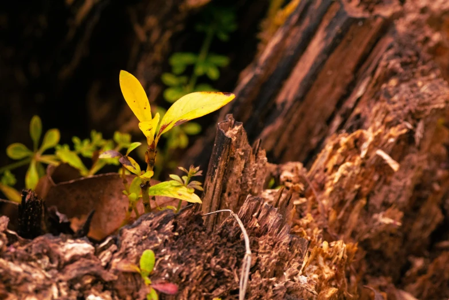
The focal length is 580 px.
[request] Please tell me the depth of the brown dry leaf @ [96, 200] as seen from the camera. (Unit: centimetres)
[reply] 27.5
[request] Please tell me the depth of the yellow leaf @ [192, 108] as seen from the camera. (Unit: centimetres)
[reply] 23.1
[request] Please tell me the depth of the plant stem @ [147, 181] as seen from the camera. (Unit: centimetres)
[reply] 23.0
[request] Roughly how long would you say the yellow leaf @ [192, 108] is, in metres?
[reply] 0.030
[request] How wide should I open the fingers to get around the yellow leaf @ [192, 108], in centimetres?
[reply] 1.0
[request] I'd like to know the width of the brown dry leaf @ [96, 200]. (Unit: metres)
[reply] 0.030
